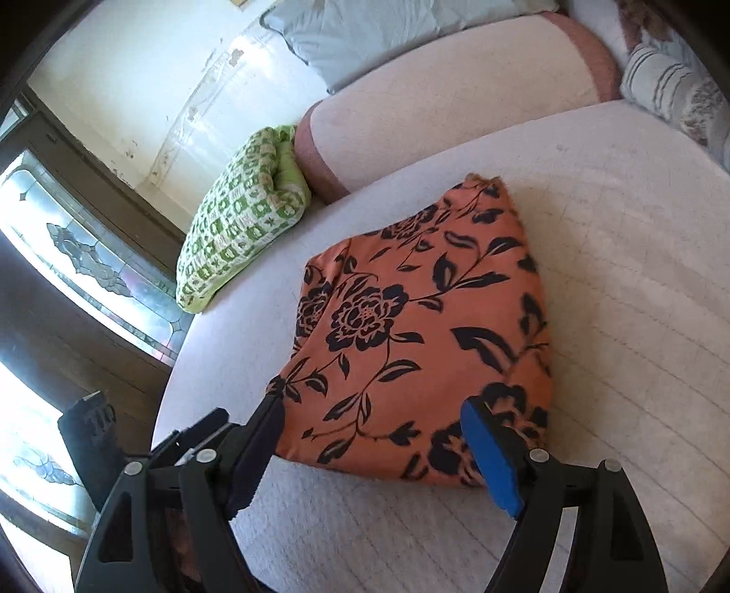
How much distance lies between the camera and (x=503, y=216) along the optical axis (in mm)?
206

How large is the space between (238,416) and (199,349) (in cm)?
34.8

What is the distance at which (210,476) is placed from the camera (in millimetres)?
62

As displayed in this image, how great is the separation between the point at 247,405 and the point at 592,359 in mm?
400

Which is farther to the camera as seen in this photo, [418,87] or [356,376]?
[418,87]

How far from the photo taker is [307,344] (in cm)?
26.1

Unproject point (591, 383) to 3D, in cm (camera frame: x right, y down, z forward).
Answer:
(15.2, 4.3, 14.5)

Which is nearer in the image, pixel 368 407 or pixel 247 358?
pixel 368 407

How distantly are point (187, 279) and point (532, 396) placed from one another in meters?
0.81

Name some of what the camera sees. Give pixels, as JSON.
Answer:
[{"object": "brown door", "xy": [54, 356]}]

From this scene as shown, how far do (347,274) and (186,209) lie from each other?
128.4 centimetres

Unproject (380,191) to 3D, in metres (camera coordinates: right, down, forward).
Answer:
(0.022, -0.244, 0.494)

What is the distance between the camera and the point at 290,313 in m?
0.42

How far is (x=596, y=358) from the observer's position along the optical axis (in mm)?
151

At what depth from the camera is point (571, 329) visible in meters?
0.17

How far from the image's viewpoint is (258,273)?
0.61 m

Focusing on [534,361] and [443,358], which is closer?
[534,361]

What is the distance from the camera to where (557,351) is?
0.17 meters
